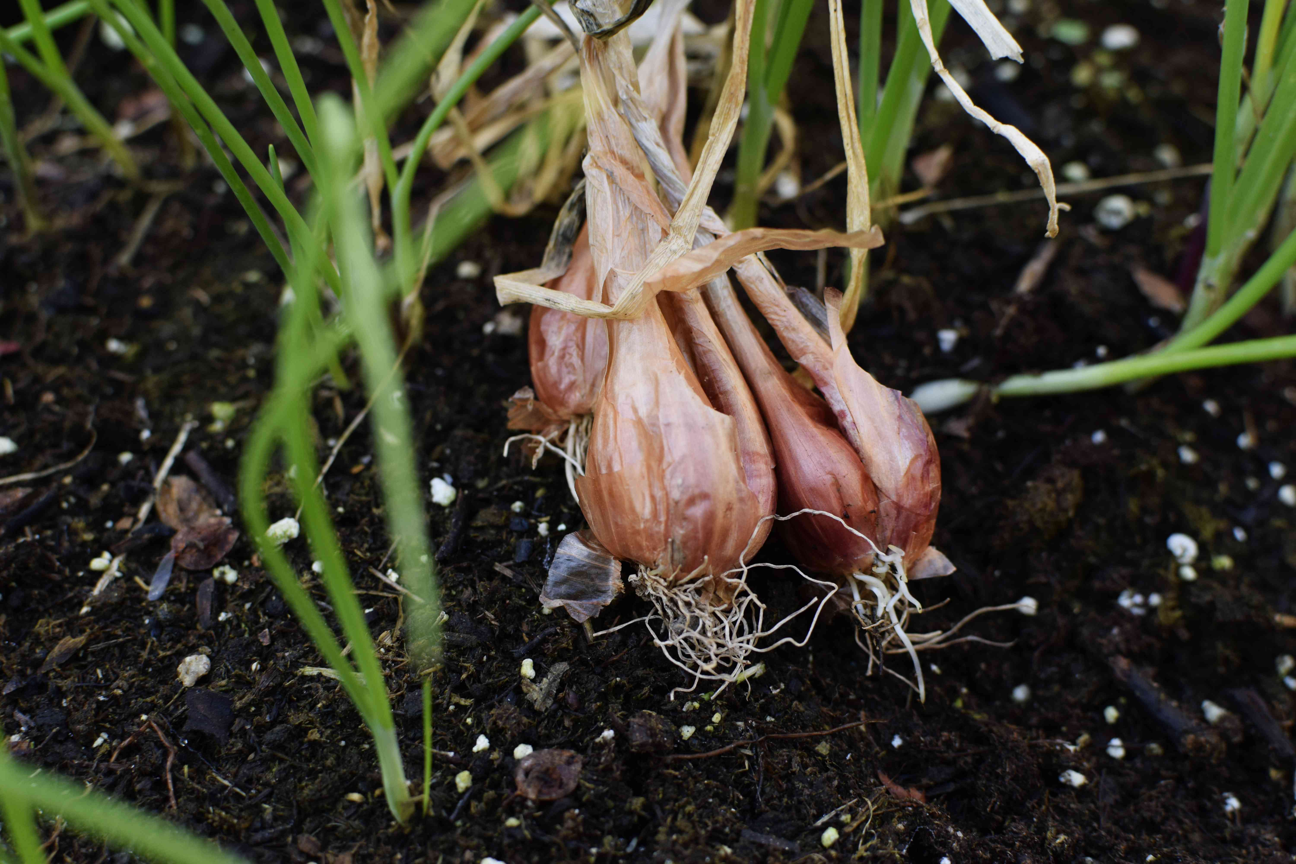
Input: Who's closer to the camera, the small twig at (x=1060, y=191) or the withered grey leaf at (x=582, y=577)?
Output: withered grey leaf
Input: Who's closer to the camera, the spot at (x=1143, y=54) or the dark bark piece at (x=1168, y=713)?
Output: dark bark piece at (x=1168, y=713)
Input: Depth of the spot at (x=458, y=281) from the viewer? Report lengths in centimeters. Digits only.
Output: 21.8
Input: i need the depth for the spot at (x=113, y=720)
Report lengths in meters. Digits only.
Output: 0.159
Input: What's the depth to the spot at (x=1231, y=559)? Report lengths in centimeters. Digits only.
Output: 20.4
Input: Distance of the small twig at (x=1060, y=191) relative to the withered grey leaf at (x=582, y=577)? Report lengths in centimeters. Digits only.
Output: 14.3
